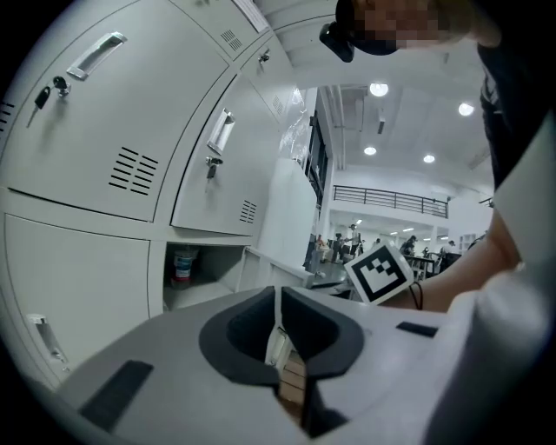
The surface at (313, 107) is less than 100 centimeters from camera, true? Format: JSON
=> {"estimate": false}
How far apart are the surface at (163, 201) and the surface at (269, 102) in real space, point to point (centimeters)? Format: JSON
=> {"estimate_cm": 46.6}
Give me the depth of the surface at (204, 289). Measure in centimeters. Format: JSON
=> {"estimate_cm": 43.3}
Is the distance from the camera to the surface at (163, 201) smaller than the distance from the camera to the surface at (269, 102)? Format: JSON
=> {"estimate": true}
what is distance of the surface at (325, 197) to the camera
Measure in centimeters. Format: JSON
=> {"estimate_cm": 545.5}
